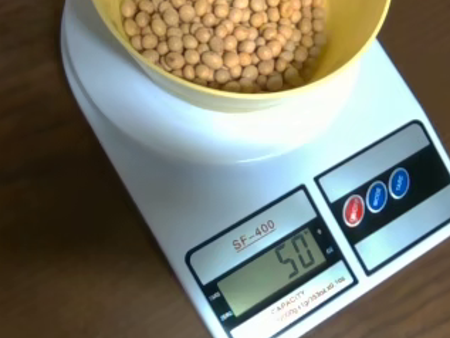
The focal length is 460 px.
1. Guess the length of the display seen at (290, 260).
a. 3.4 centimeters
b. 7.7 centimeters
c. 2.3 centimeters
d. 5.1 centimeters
d
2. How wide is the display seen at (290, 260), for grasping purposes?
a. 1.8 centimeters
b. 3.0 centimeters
a
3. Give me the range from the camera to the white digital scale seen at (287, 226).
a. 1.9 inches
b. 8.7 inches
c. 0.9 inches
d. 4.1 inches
b
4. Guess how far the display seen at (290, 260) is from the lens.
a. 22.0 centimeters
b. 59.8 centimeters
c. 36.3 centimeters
a
